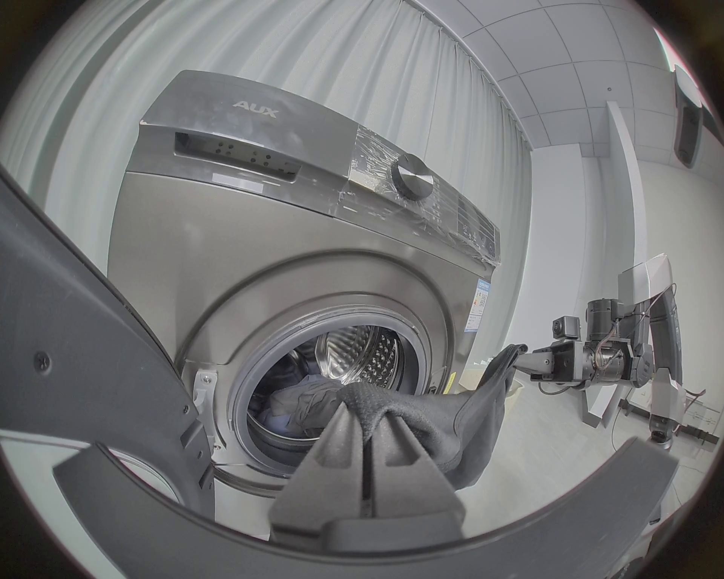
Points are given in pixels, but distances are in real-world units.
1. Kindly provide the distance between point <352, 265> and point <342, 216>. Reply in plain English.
About 5.5 centimetres, straight-line.
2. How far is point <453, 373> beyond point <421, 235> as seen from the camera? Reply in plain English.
Depth difference is 13.1 centimetres.
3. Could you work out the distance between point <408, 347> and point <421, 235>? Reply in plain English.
Around 17.6 centimetres, point to point.
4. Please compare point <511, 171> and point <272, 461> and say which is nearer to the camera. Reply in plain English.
Going with point <272, 461>.
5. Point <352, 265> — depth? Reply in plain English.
I'd say 21.8 centimetres.
